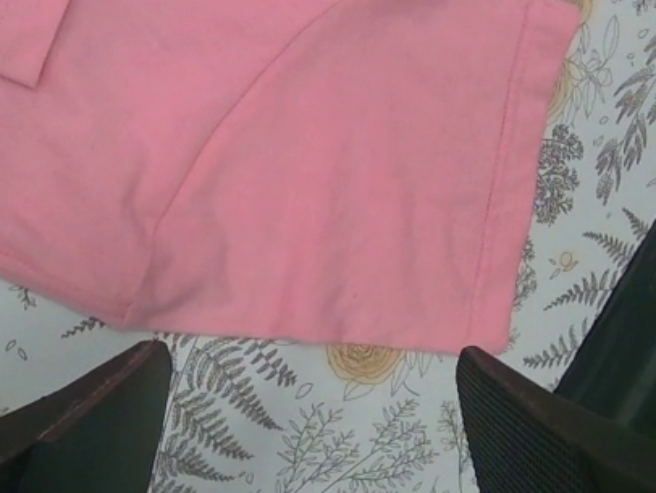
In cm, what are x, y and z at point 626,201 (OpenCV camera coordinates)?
(15.6, -2.4, 33.6)

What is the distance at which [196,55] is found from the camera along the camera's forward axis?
0.245 m

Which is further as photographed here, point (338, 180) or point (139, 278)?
point (338, 180)

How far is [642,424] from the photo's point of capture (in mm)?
366

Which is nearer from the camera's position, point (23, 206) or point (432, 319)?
point (23, 206)

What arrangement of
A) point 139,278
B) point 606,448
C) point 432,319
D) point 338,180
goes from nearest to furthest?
point 606,448, point 139,278, point 338,180, point 432,319

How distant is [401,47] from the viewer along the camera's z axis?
27.7 cm

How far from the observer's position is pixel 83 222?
23.8cm

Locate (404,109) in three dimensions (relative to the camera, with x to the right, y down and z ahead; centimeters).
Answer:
(3.3, -6.0, 28.1)

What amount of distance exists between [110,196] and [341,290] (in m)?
0.105

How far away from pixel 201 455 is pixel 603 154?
24.5cm

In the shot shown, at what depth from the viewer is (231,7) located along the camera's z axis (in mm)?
248

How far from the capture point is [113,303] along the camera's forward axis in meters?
0.244

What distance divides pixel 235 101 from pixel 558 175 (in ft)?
0.543

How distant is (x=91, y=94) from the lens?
0.232 metres

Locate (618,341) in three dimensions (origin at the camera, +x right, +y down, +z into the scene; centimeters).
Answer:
(16.0, 5.3, 34.9)

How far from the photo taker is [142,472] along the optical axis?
128mm

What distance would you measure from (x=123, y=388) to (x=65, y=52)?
0.515 feet

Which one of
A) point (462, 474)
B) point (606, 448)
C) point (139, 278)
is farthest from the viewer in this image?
point (462, 474)

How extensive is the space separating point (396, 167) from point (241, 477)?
15.4 cm

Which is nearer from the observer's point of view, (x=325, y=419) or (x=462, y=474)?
(x=325, y=419)

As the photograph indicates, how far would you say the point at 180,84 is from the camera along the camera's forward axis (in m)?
0.244
